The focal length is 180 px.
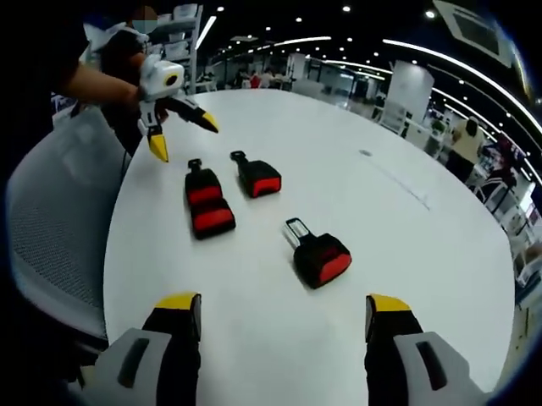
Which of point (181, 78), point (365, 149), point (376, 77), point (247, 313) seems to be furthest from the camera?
point (376, 77)

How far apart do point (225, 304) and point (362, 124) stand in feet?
3.126

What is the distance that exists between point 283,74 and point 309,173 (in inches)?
248.32

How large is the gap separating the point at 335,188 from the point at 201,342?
303 mm

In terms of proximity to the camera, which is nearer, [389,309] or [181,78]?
[389,309]

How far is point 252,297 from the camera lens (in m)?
0.162

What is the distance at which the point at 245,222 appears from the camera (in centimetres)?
23.2

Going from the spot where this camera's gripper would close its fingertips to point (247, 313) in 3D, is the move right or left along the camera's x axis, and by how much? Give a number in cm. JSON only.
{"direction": "left", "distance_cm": 3.2}

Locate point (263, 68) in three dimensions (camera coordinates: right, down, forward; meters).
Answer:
(-0.447, -4.720, 4.635)

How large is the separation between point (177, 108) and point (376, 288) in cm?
43.1

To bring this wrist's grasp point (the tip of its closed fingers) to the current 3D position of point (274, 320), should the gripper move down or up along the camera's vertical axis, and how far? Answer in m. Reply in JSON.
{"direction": "down", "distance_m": 0.042}

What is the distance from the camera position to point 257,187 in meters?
0.254

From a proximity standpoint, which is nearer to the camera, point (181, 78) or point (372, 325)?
point (372, 325)

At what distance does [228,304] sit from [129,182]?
31.8cm

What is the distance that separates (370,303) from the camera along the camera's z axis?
0.091m

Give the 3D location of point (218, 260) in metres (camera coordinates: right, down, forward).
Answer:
(-0.065, 0.056, 0.187)

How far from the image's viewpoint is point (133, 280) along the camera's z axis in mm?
146

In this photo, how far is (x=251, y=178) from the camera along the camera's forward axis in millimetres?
255

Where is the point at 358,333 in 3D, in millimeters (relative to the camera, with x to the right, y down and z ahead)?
(82, 125, 136)

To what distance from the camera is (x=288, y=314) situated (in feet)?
0.499

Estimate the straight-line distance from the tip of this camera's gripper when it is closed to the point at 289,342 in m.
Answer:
0.059

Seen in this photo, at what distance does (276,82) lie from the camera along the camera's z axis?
459.7 centimetres

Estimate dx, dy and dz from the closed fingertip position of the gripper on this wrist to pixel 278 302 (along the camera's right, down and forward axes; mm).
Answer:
(-3, 29, 35)

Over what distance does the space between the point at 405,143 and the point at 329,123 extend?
452mm

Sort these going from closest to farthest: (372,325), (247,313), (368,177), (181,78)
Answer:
(372,325), (247,313), (181,78), (368,177)

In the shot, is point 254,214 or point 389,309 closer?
point 389,309

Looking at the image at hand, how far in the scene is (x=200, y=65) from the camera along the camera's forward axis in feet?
13.073
